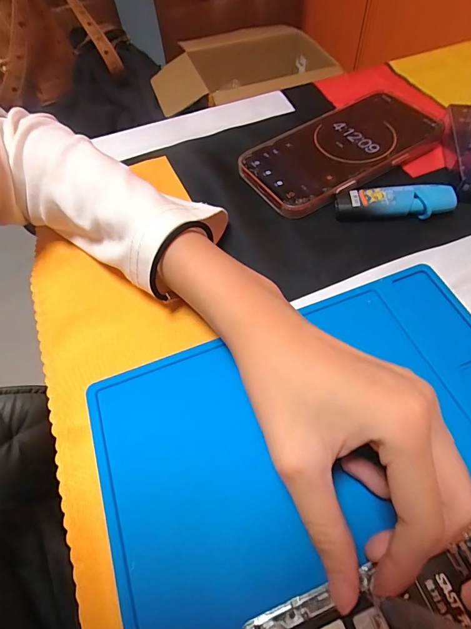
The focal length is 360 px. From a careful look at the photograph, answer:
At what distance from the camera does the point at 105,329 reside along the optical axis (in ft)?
0.77

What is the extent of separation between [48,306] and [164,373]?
98 mm

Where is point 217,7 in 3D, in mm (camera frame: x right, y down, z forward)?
(-50, -830, 979)

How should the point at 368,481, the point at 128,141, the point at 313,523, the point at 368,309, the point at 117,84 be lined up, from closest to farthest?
the point at 313,523
the point at 368,481
the point at 368,309
the point at 128,141
the point at 117,84

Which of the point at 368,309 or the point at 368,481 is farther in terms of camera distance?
the point at 368,309

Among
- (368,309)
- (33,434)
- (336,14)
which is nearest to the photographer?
(368,309)

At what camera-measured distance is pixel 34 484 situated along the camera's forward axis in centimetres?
43.7

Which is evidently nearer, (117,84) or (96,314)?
(96,314)

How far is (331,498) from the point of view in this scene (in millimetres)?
147

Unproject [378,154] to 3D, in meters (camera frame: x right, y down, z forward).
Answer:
(0.115, -0.128, 0.290)

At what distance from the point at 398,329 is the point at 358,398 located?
10.0 cm

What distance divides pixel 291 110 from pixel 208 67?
0.69 metres

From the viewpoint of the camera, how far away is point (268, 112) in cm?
35.0

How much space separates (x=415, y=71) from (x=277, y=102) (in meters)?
0.16

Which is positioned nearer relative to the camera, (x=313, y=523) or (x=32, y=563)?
(x=313, y=523)

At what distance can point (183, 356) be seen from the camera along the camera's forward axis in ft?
0.71

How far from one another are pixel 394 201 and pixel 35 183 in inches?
9.74

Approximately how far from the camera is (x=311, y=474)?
146mm

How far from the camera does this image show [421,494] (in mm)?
129

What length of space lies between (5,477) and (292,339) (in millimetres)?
432

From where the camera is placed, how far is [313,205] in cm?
27.1

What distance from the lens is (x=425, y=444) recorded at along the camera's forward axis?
0.13 meters

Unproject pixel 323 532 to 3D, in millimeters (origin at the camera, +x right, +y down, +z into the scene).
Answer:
(35, 88, 145)
